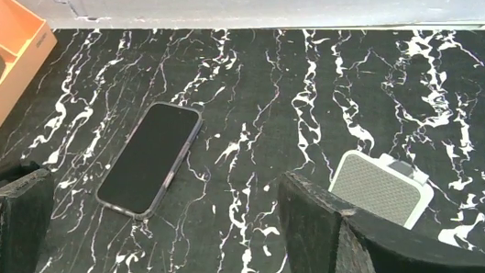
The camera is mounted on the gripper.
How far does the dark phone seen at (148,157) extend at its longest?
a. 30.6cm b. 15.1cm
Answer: b. 15.1cm
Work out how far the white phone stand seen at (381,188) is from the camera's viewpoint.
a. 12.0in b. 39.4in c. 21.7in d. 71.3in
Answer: a. 12.0in
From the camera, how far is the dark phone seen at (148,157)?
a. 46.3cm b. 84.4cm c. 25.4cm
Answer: a. 46.3cm
